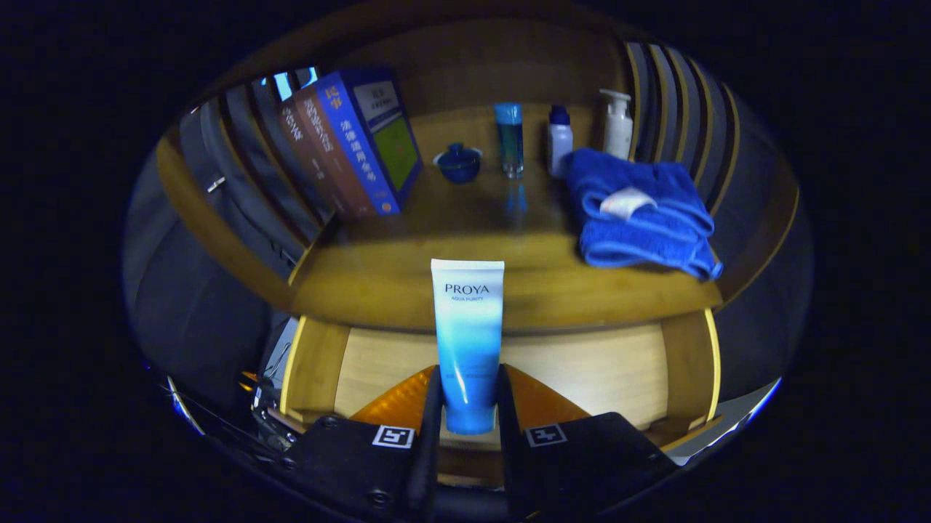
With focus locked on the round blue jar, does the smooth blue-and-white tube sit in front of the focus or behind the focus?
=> in front of the focus
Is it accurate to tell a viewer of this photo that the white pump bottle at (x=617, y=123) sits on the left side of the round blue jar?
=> no
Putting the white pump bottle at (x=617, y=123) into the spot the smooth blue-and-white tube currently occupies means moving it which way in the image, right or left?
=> left
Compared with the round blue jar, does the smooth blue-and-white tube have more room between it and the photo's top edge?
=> yes
